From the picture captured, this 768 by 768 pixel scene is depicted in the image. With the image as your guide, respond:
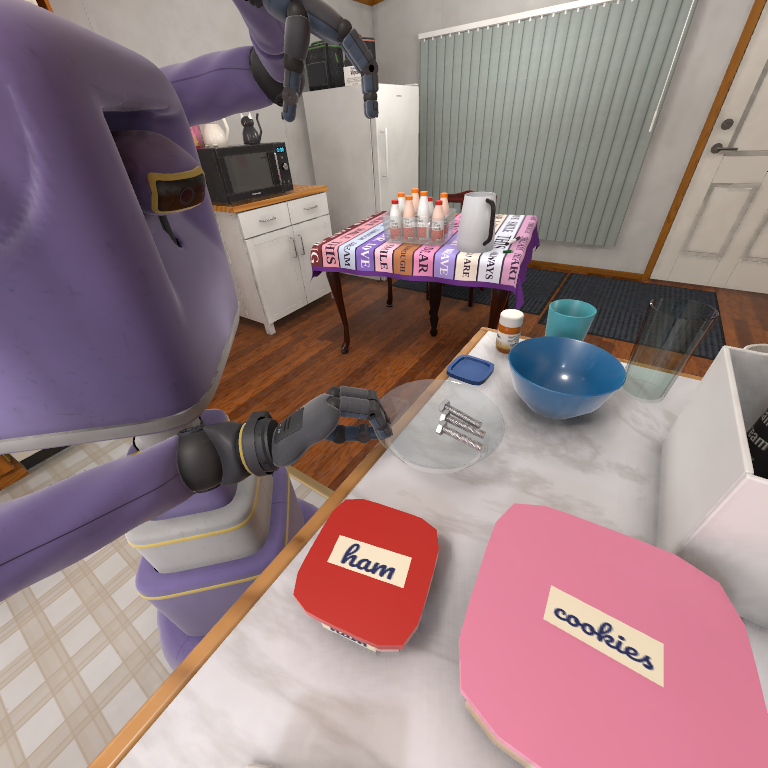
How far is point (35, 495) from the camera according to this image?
26.4 centimetres

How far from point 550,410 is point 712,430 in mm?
167

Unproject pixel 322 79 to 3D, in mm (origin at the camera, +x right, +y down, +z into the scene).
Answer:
(-488, -2417, 2707)

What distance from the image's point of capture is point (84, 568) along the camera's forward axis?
1282mm

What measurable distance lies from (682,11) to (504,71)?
45.40 inches

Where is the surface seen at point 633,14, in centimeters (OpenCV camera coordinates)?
(171.6, -254.1, 234.6)

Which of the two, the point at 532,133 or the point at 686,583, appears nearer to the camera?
the point at 686,583

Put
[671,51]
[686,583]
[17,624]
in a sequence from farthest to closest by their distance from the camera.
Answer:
[671,51] > [17,624] > [686,583]

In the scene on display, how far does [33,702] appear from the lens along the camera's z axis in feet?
3.214

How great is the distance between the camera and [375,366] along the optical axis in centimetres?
225.5

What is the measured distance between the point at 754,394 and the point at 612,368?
0.142 m

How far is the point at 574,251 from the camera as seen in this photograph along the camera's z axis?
3337mm

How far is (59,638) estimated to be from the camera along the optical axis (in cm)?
110.4

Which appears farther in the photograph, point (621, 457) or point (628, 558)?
point (621, 457)

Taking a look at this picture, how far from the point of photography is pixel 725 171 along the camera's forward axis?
2531 millimetres

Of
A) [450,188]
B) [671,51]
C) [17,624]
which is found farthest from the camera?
[450,188]

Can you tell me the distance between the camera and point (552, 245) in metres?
3.416

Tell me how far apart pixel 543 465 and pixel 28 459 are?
2338 mm

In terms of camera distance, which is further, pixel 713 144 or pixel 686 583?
pixel 713 144

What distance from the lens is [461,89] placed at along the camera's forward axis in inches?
121.99

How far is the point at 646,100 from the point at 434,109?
1.747m

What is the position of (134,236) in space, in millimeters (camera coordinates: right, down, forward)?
(-257, -152, 352)

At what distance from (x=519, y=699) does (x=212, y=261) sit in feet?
2.223
